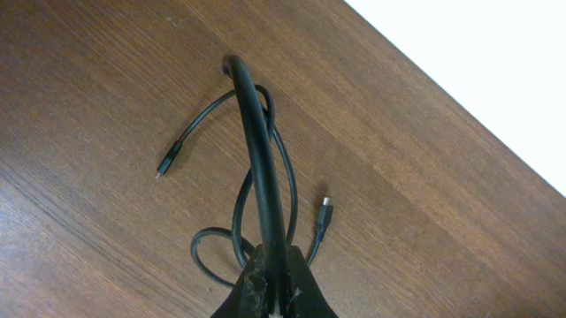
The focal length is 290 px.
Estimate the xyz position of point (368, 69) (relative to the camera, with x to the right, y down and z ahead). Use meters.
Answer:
(0.108, -0.116, 0.366)

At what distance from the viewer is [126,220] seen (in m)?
0.309

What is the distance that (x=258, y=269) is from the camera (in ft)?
0.245

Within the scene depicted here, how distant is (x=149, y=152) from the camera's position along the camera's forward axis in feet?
1.046

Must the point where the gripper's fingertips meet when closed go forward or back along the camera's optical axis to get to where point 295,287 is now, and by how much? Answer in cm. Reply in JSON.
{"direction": "back", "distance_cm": 2.9}

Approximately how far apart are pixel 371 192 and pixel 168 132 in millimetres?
251

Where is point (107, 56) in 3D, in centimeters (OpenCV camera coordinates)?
(-19.9, -11.6, 32.1)

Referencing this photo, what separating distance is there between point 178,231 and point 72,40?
24.5cm

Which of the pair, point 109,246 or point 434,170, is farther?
point 434,170

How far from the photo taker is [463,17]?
0.932 feet

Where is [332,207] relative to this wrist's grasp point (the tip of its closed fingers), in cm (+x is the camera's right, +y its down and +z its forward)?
(5.9, 2.3, 24.7)

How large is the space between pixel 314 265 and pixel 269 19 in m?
0.302

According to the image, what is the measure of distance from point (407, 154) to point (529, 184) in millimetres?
183

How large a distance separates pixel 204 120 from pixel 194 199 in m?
0.090

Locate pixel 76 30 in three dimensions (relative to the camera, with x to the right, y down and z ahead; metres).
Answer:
(-0.233, -0.145, 0.319)

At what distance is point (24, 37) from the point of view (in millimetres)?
310

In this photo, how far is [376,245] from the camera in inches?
13.69

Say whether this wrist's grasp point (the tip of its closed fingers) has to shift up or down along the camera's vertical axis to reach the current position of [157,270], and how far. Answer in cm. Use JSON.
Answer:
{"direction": "down", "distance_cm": 8.7}

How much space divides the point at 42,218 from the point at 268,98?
27.3 cm

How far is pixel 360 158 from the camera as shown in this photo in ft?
1.163

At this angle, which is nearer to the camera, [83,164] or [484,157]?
[83,164]

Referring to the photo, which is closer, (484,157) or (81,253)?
(81,253)

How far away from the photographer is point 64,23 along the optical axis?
0.318 metres

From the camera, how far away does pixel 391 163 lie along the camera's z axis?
0.360 metres

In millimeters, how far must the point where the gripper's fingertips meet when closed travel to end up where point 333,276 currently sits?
270
